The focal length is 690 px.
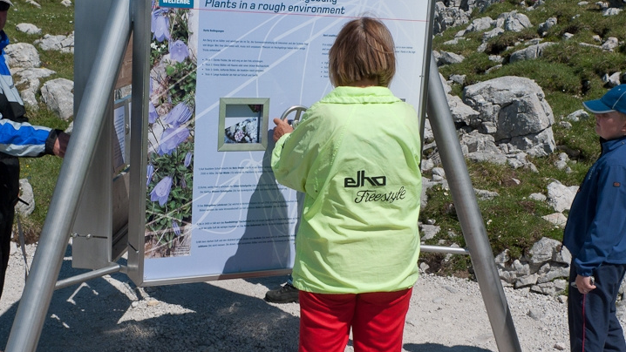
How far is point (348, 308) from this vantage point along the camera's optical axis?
123 inches

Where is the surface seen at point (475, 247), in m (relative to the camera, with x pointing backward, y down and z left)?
(-4.00, 0.42, -0.94)

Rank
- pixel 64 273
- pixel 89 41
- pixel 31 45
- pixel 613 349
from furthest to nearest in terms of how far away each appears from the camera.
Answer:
pixel 31 45 → pixel 64 273 → pixel 613 349 → pixel 89 41

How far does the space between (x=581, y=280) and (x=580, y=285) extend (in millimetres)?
39

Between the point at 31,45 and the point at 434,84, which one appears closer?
the point at 434,84

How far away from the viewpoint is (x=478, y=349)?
499cm

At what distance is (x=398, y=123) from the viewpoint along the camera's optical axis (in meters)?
2.98

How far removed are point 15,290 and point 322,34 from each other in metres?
3.60

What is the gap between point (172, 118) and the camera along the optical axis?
3.39 m

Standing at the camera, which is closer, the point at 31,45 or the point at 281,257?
the point at 281,257

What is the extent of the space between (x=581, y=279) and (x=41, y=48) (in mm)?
17544

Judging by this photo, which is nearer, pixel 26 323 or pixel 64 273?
pixel 26 323

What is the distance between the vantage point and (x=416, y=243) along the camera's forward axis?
322 centimetres

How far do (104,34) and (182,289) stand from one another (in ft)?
10.2

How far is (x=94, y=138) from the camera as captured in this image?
3170 mm

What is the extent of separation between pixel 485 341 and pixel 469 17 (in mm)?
25864

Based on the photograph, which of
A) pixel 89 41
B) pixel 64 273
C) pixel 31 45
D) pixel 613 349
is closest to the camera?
pixel 89 41

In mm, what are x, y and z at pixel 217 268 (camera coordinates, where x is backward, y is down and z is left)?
(-3748, 508, 522)

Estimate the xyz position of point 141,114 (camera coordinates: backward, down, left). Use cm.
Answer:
(-329, -29, 82)

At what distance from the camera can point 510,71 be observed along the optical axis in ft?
43.6

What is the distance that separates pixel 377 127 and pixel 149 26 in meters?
1.16

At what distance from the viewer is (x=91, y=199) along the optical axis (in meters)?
3.87

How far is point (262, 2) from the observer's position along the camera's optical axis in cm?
341
